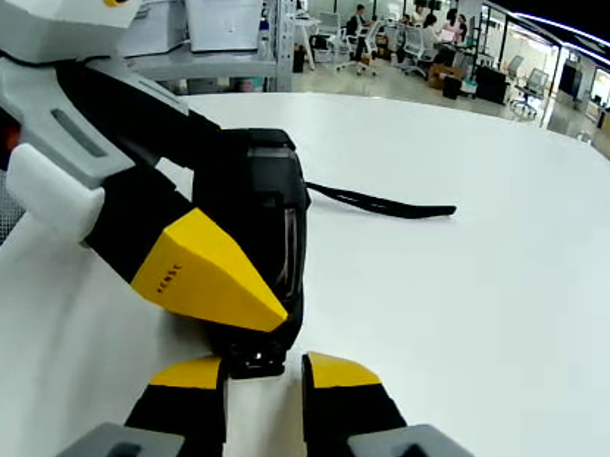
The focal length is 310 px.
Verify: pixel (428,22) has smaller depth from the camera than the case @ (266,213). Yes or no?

No

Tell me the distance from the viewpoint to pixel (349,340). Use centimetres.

Its depth is about 14.9 cm.

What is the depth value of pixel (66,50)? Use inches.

Depth: 3.0 in.

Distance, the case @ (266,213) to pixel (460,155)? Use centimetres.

Straight line: 32.8 cm.

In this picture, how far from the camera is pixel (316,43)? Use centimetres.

The depth is 388.6 cm.

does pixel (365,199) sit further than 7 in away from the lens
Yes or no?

Yes

